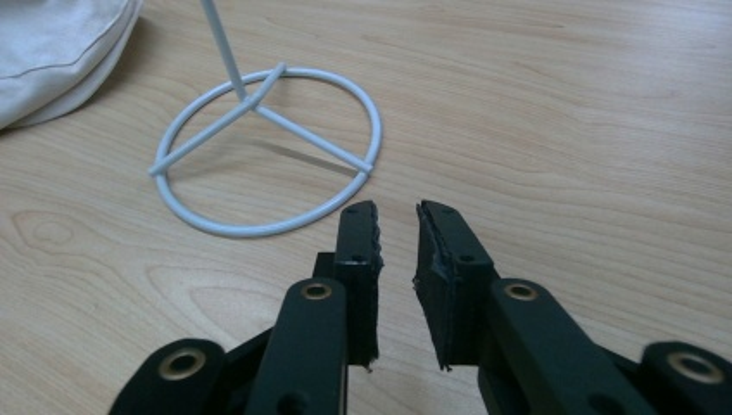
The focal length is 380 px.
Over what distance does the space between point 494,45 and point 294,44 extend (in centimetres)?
15.0

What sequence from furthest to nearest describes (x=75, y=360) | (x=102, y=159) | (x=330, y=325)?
(x=102, y=159), (x=75, y=360), (x=330, y=325)

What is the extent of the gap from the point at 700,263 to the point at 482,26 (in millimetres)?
212

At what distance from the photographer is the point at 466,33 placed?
0.927 ft

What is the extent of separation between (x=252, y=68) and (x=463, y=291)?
0.832 feet

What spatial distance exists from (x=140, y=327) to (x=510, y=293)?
0.162 meters

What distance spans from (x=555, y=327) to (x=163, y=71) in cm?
31.1

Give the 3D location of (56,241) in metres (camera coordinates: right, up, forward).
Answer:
(-0.162, -0.018, 0.195)

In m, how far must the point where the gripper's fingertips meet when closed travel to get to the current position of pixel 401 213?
0.079

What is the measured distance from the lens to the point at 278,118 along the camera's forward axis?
20.7 centimetres

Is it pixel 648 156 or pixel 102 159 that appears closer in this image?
pixel 648 156

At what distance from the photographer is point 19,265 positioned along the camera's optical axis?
0.618 ft

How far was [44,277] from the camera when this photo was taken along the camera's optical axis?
18.3cm

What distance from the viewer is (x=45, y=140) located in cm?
24.3

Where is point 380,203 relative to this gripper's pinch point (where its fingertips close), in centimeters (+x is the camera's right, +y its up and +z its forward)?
(-0.1, 0.9, 8.3)

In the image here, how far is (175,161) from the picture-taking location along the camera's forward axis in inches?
8.24

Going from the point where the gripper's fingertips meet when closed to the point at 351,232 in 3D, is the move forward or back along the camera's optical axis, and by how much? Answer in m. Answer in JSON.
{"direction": "back", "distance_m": 0.024}

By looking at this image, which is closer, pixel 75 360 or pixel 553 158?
pixel 75 360

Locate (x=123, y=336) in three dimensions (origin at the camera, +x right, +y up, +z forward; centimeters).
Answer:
(-10.6, -5.6, 16.3)

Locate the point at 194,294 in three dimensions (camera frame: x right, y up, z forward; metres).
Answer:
(-0.079, -0.040, 0.173)

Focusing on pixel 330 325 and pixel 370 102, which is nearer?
pixel 330 325

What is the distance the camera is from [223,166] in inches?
8.61

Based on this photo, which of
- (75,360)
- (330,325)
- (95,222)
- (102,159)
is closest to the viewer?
(330,325)

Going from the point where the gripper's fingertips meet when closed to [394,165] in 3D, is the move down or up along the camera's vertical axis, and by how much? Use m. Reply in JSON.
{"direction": "up", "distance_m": 0.030}

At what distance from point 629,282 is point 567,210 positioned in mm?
42

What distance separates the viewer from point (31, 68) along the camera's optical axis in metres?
0.242

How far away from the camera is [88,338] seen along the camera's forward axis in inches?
6.44
